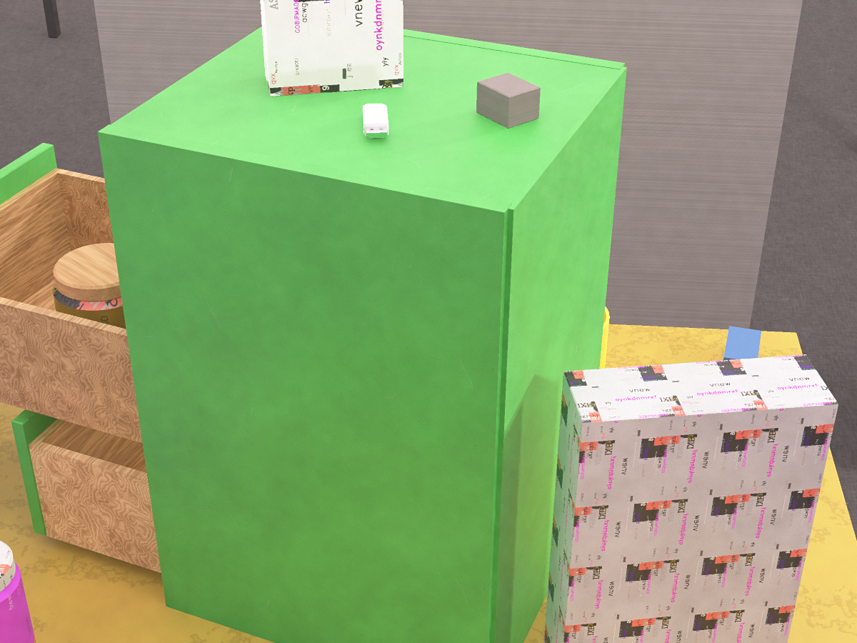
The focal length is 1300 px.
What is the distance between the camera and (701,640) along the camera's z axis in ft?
3.274

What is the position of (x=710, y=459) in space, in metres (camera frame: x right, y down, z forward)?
(0.195, 0.095, 0.900)

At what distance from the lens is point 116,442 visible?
1234 mm

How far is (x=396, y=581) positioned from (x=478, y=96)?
368mm

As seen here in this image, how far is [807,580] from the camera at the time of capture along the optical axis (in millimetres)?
1149

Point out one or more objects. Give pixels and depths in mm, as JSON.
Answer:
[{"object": "plug", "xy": [375, 121], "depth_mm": 875}]

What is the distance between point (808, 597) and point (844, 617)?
0.035m

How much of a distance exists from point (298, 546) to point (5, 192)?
444mm

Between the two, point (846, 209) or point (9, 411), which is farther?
point (846, 209)

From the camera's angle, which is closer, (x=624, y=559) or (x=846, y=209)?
(x=624, y=559)

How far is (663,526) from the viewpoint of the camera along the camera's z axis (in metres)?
0.929

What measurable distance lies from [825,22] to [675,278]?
305.4 centimetres

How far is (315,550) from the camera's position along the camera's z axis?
100.6 centimetres

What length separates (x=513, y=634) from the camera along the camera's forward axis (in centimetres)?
104.3

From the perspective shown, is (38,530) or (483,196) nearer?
(483,196)

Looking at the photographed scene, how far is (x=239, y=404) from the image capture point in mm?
959

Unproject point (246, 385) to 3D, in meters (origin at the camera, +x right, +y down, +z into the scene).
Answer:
(-0.132, 0.046, 0.946)

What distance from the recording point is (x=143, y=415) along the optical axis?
3.304 feet
